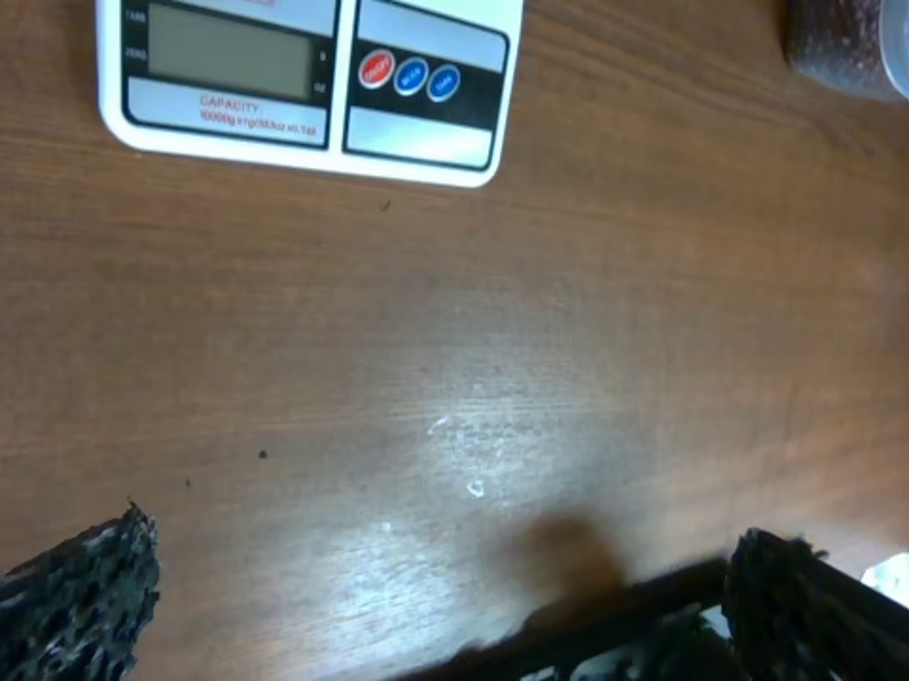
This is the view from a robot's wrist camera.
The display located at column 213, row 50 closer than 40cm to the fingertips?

Yes

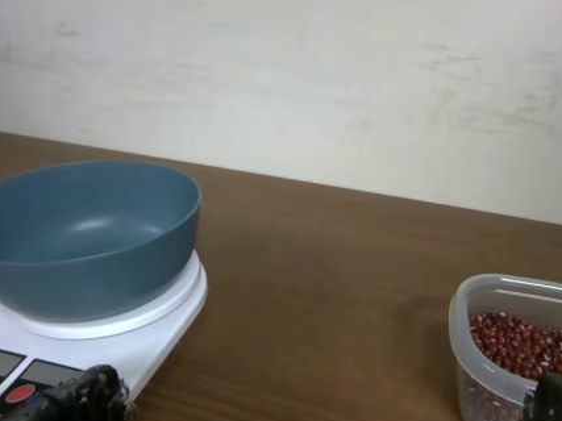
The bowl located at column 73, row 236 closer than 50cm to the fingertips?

Yes

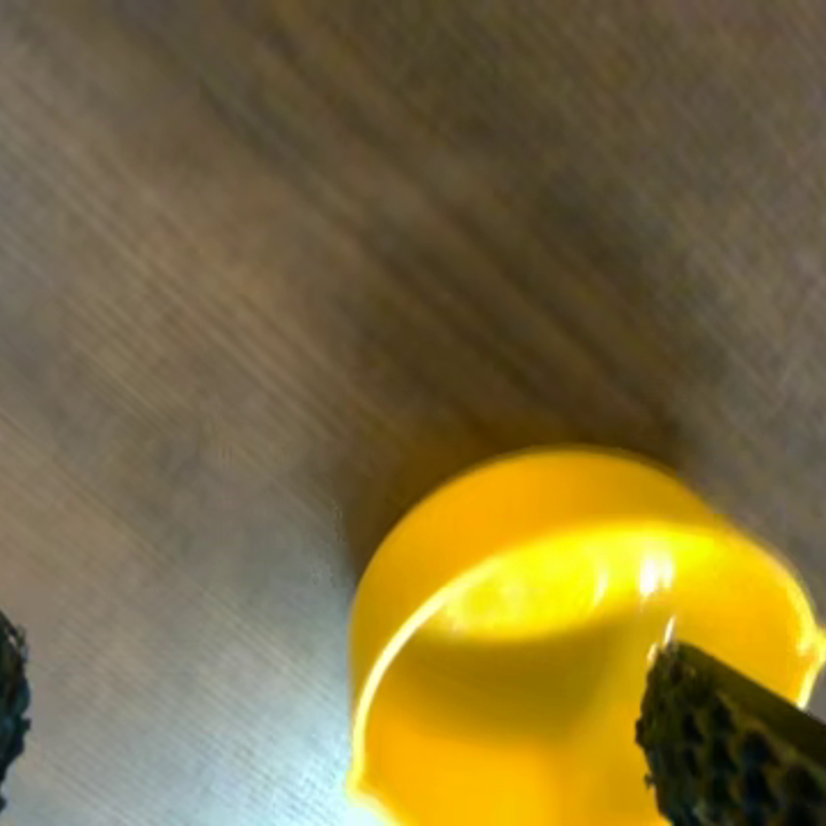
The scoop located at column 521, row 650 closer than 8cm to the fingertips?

Yes

